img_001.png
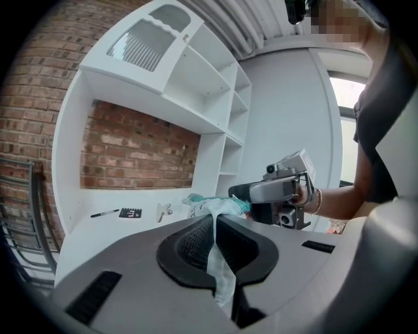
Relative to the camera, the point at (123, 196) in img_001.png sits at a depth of 397 mm.
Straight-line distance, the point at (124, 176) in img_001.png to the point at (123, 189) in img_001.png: 76 mm.
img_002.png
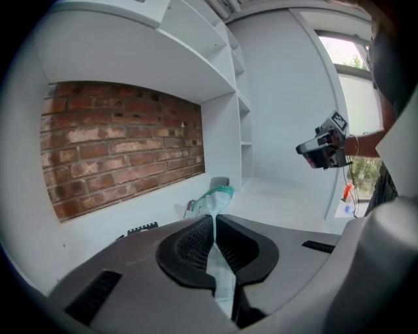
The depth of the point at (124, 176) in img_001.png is 465 mm.
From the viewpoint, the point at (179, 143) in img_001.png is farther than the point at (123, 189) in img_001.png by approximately 247 mm.
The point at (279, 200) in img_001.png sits 118 mm from the camera.
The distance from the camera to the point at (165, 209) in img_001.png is 459 mm.
